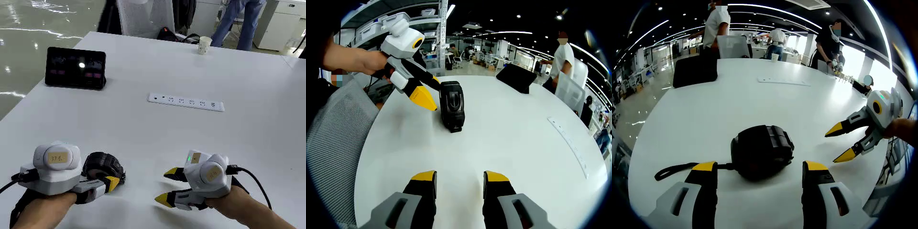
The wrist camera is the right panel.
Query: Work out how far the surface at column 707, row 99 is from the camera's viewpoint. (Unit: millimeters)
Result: In camera coordinates, the surface at column 707, row 99 has a depth of 297 mm.
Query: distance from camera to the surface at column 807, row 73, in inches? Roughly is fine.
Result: Looking through the camera, the surface at column 807, row 73 is about 29 in away.
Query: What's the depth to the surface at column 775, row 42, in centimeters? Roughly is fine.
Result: Looking through the camera, the surface at column 775, row 42 is about 199 cm away.
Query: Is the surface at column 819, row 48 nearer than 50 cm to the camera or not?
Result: no
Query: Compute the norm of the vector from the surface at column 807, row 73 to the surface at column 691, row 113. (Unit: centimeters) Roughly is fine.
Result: As the crow flies, the surface at column 807, row 73 to the surface at column 691, row 113 is 85 cm.
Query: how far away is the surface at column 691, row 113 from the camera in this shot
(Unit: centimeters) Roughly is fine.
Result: The z-distance from the camera to the surface at column 691, row 113 is 24 cm.
